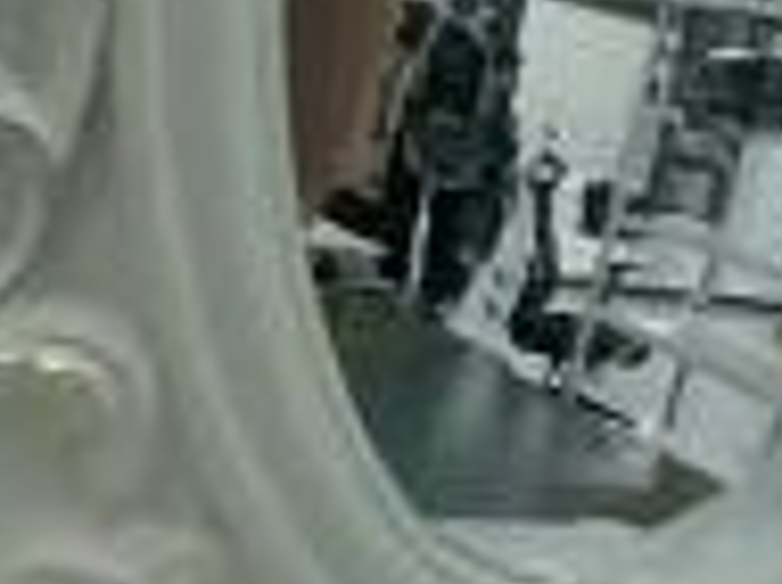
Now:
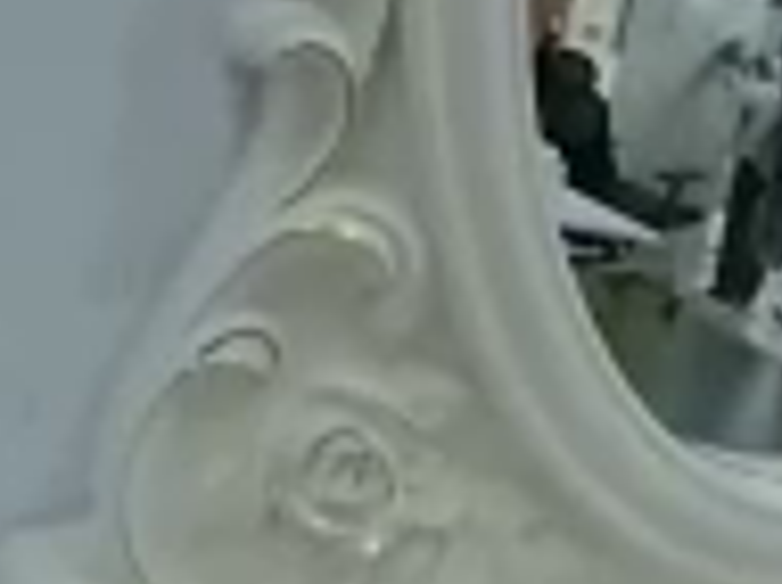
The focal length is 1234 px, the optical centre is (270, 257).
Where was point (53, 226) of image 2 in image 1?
out of view
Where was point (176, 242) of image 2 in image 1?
out of view
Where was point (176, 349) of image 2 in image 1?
out of view
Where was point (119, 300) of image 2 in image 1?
out of view
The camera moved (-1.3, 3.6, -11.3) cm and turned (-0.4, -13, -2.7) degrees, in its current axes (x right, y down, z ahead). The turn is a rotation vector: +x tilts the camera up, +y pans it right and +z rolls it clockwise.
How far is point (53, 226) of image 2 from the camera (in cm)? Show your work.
Match in image 1: out of view, so can't triangulate
Estimated depth ≈ 47.6 cm
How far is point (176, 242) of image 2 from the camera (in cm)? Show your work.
Match in image 1: out of view, so can't triangulate
Estimated depth ≈ 48.7 cm
